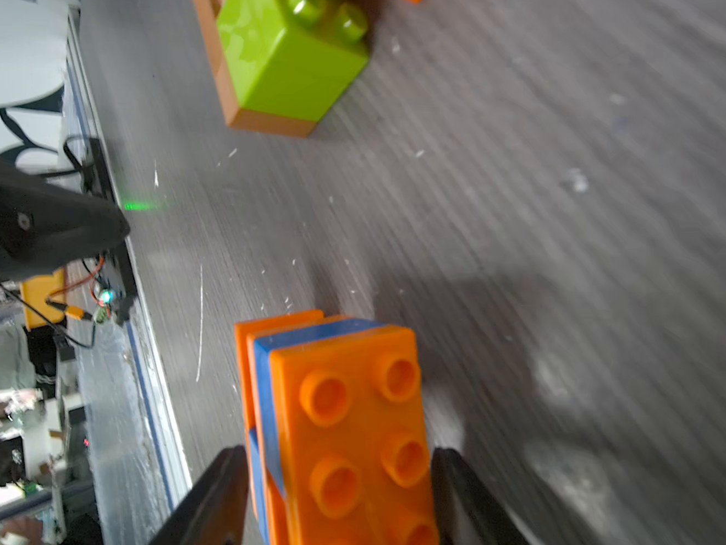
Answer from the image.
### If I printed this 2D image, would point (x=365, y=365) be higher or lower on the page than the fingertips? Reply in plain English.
In the 2D image, point (x=365, y=365) appears higher than the fingertips.

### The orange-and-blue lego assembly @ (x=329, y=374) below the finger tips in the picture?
No.

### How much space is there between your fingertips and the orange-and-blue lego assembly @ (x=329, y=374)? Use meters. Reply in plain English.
From the end effector fingertips to the orange-and-blue lego assembly @ (x=329, y=374) it is 0.035 meters.

